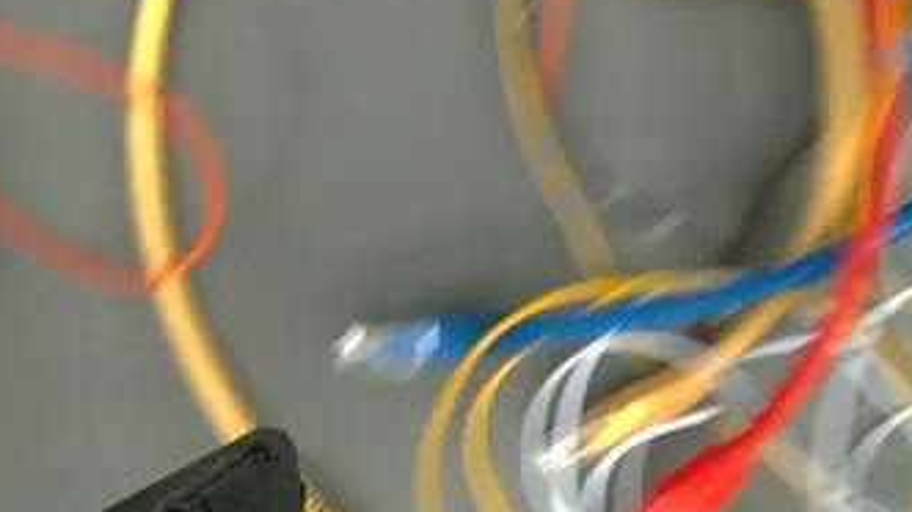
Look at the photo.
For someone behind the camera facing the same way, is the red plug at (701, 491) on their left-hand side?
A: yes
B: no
B
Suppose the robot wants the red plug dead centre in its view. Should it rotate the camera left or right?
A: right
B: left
A
